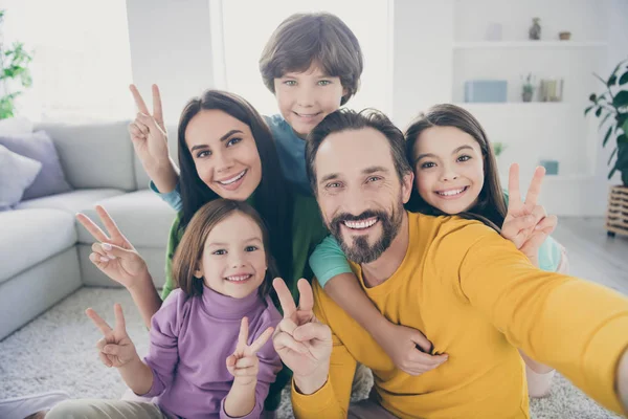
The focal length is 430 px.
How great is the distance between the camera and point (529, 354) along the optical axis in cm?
65

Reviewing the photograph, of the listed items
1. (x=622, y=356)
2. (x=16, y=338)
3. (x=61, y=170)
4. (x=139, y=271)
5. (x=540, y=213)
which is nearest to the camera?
(x=622, y=356)

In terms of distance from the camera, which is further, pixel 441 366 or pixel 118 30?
pixel 118 30

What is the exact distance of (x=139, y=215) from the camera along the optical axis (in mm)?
2488

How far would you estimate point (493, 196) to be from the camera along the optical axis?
1.21 m

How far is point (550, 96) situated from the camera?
4.12 m

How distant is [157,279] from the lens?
101 inches

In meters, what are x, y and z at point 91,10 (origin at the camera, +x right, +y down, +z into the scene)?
(-2.32, -2.07, 4.46)

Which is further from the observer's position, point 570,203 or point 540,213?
point 570,203

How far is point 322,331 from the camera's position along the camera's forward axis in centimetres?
86

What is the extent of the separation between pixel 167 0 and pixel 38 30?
1537 mm

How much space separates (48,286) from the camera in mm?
2322

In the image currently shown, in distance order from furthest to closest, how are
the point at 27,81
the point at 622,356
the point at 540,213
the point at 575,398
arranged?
the point at 27,81
the point at 575,398
the point at 540,213
the point at 622,356

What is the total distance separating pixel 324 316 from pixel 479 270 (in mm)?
436

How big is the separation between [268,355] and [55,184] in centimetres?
255

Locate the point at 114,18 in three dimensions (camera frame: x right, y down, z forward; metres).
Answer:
(-2.07, -1.98, 4.43)

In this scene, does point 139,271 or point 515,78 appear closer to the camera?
point 139,271

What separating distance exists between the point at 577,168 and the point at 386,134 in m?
4.16

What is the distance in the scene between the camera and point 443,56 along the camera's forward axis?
417 cm

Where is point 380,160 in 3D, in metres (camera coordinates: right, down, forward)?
(0.15, -0.11, 0.97)

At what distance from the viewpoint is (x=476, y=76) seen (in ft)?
14.1

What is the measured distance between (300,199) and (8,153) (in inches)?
88.3

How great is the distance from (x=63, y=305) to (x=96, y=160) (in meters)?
1.16
